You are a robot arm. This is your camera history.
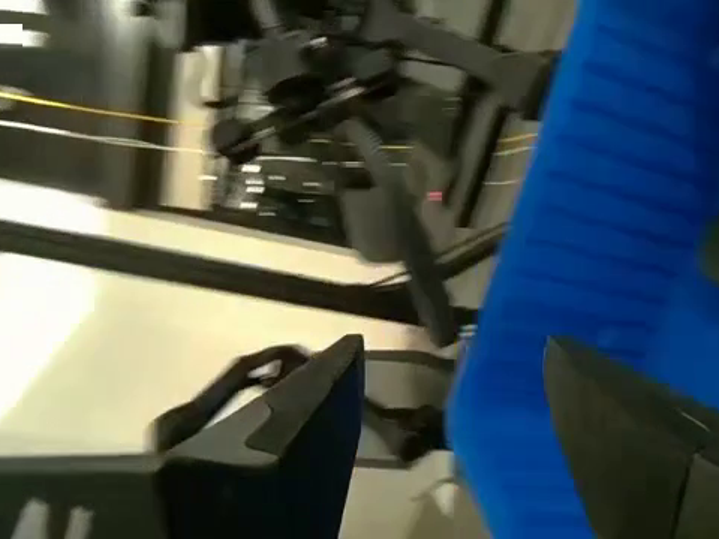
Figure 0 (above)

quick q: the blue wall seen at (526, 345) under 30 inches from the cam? Yes.
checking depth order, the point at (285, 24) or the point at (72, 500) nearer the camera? The point at (72, 500).
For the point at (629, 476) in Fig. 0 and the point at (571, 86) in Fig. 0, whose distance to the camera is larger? The point at (571, 86) in Fig. 0.
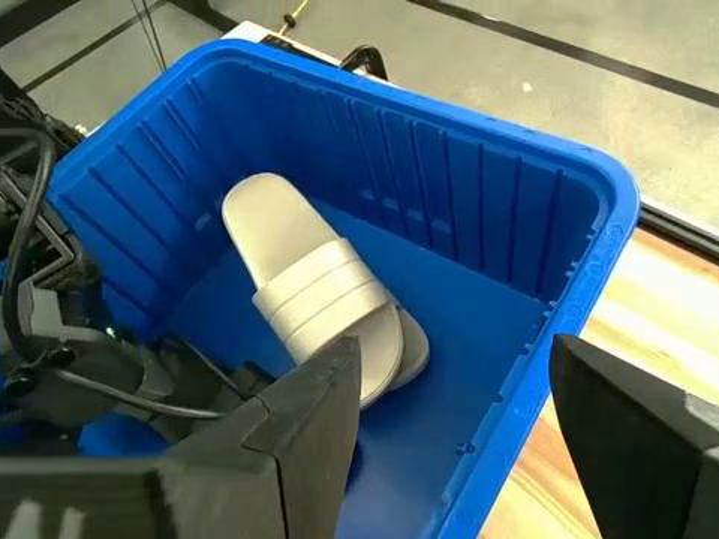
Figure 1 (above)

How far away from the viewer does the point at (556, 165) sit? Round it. About 13 inches.
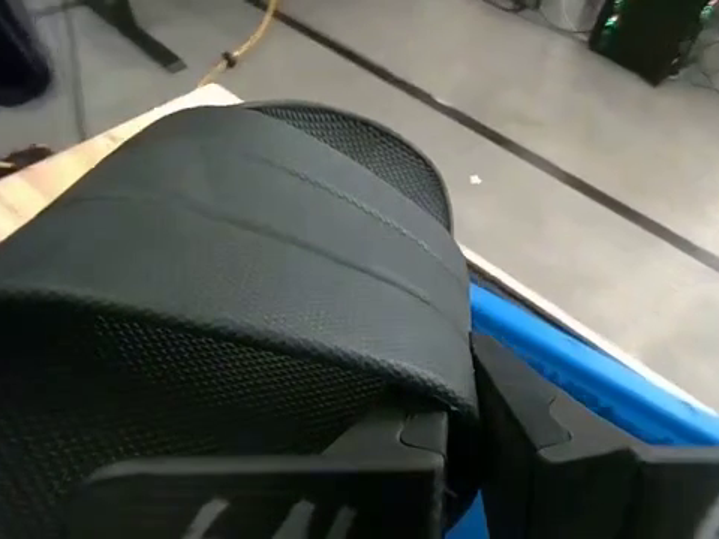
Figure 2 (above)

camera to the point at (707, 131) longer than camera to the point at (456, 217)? Yes.
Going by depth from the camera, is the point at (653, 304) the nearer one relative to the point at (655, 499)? No.
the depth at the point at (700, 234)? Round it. About 58 inches.
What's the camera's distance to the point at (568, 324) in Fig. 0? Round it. About 19 inches.
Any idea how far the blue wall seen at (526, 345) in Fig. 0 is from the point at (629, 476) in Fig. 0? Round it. About 17 inches.
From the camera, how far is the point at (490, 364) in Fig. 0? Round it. About 19 inches.
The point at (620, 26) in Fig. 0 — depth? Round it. About 15 inches.
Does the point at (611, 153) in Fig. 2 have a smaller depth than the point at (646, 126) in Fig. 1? No.
